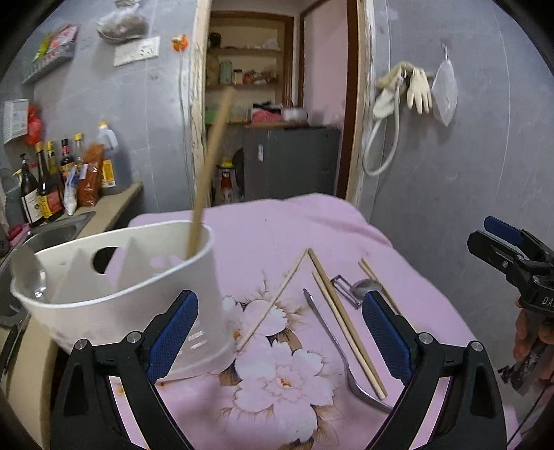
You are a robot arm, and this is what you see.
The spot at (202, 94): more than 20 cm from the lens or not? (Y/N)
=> Y
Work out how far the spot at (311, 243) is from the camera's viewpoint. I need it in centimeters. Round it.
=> 34
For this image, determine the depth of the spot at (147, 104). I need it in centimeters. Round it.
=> 51
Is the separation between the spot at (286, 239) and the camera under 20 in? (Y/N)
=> Y
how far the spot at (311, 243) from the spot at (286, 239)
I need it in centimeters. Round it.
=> 4
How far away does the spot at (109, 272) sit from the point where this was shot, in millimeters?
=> 247
